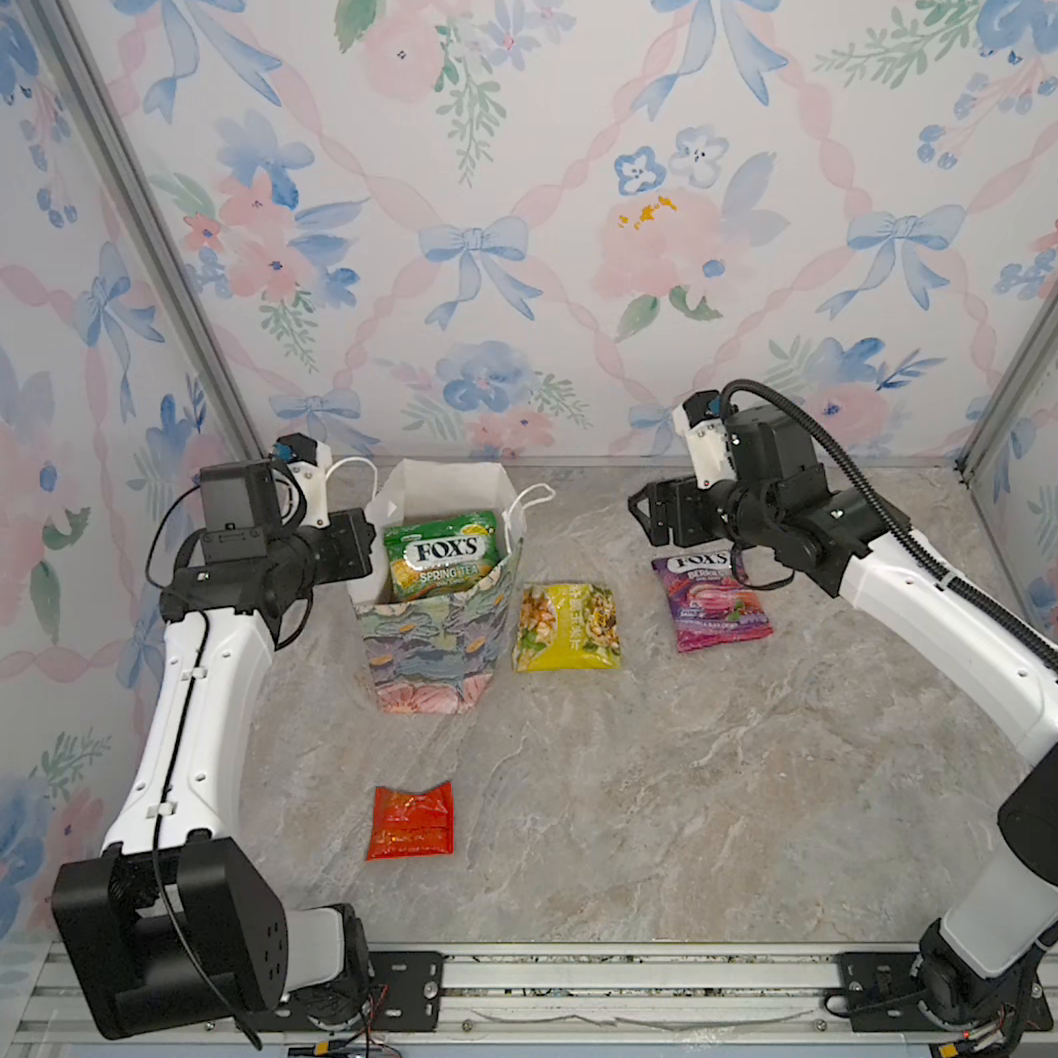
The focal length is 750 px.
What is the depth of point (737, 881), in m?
0.827
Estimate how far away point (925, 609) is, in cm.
52.8
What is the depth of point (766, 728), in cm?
94.4
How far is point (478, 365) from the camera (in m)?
1.130
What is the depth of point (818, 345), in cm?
110.4
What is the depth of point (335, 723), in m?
0.944
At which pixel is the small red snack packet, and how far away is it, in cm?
(403, 824), 84.7 cm
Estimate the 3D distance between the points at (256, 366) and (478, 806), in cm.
72.5
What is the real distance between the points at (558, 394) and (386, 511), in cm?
40.8
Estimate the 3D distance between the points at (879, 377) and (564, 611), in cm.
61.3
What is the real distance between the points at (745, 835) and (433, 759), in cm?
38.0
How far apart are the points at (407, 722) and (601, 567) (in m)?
0.353
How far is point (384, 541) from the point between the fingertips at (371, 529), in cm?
2.4
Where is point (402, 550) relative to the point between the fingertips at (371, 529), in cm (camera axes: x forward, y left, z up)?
2.4, -2.9, -2.3
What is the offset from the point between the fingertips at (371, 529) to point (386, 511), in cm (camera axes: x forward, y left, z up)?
5.1, -0.4, 2.2
